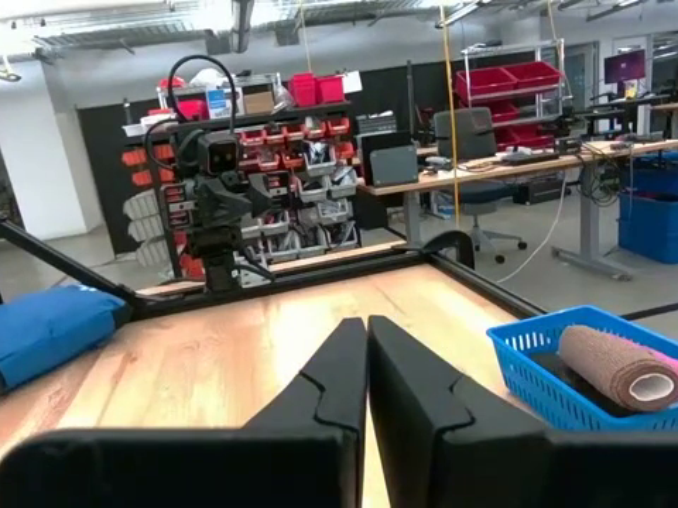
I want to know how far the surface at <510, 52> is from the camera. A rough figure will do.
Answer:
About 505 centimetres from the camera.
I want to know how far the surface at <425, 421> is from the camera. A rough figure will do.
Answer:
About 6 centimetres from the camera.
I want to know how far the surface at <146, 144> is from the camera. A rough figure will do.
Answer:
About 259 centimetres from the camera.
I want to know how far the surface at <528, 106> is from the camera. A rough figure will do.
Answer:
About 474 centimetres from the camera.
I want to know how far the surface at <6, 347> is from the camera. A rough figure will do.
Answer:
About 55 centimetres from the camera.
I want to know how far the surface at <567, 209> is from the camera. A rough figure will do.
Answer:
About 439 centimetres from the camera.
